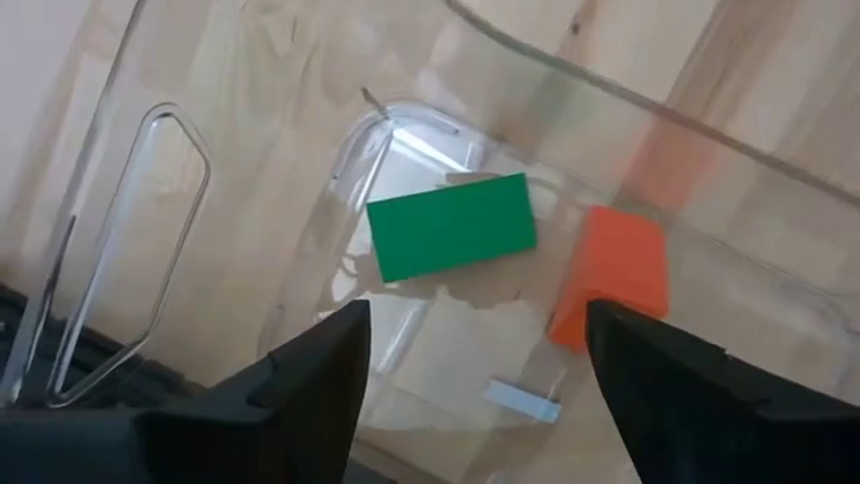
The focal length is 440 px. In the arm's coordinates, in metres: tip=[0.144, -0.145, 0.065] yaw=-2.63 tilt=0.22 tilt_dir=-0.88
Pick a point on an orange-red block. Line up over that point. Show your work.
Orange-red block: pixel (612, 274)
Spot straight below the gripper: (464, 265)
Gap right in the picture ≈ 0.050 m
Gap up in the picture ≈ 0.003 m
Picture right, in the arm's axes = (cos(yaw), sin(yaw)) = (cos(-2.63), sin(-2.63)) = (-0.872, -0.490)
Picture up, in the arm's axes = (-sin(yaw), cos(yaw)) = (0.490, -0.872)
Move = gap right × picture right + gap up × picture up = 0.050 × (-0.872, -0.490) + 0.003 × (0.490, -0.872) = (-0.042, -0.027) m
New position = tip + move = (0.144, -0.145) + (-0.042, -0.027) = (0.102, -0.172) m
Distance to move = √((-0.042)² + (-0.027)²) = 0.050 m
Lined up already (within 0.02 m)? 0.050 ≥ 0.02, so no
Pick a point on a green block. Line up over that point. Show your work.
Green block: pixel (450, 225)
Spot straight below the gripper: (464, 265)
Gap right in the picture ≈ -0.007 m
Gap up in the picture ≈ 0.019 m
Picture right, in the arm's axes = (cos(yaw), sin(yaw)) = (cos(-2.63), sin(-2.63)) = (-0.872, -0.490)
Picture up, in the arm's axes = (-sin(yaw), cos(yaw)) = (0.490, -0.872)
Move = gap right × picture right + gap up × picture up = -0.007 × (-0.872, -0.490) + 0.019 × (0.490, -0.872) = (0.015, -0.013) m
New position = tip + move = (0.144, -0.145) + (0.015, -0.013) = (0.159, -0.158) m
Distance to move = √(0.015² + (-0.013)²) = 0.01985 m
Lined up already (within 0.02 m)? 0.01985 < 0.02, so yes
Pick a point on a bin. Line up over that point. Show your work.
Bin: pixel (402, 128)
Spot straight below the gripper: (464, 265)
Gap right in the picture ≈ -0.028 m
Gap up in the picture ≈ 0.058 m
Picture right, in the arm's axes = (cos(yaw), sin(yaw)) = (cos(-2.63), sin(-2.63)) = (-0.872, -0.490)
Picture up, in the arm's axes = (-sin(yaw), cos(yaw)) = (0.490, -0.872)
Move = gap right × picture right + gap up × picture up = -0.028 × (-0.872, -0.490) + 0.058 × (0.490, -0.872) = (0.053, -0.037) m
New position = tip + move = (0.144, -0.145) + (0.053, -0.037) = (0.197, -0.182) m
Distance to move = √(0.053² + (-0.037)²) = 0.065 m
Lined up already (within 0.02 m)? 0.065 ≥ 0.02, so no
